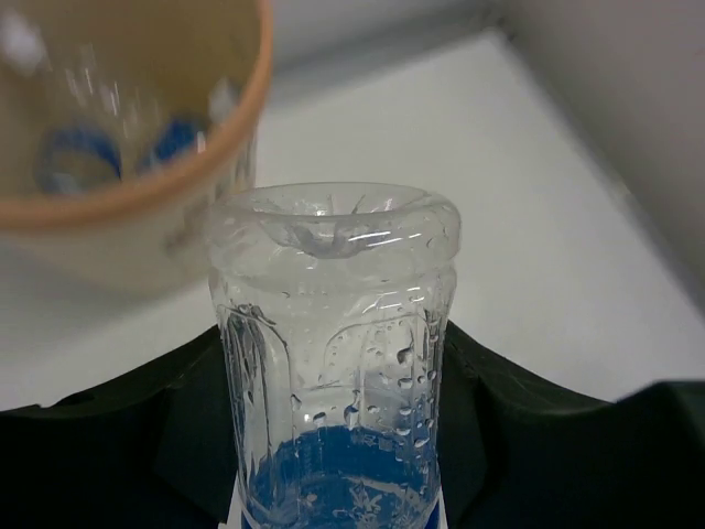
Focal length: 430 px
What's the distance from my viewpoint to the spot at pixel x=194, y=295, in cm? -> The camera is 42.1cm from the spot at pixel x=194, y=295.
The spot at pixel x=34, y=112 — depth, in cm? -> Approximately 35.1cm.
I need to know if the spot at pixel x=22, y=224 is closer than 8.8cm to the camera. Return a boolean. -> False
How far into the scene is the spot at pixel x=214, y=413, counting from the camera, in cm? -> 10.0cm or so.
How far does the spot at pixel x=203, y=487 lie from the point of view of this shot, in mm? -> Depth: 93mm.
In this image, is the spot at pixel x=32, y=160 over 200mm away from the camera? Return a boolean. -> True
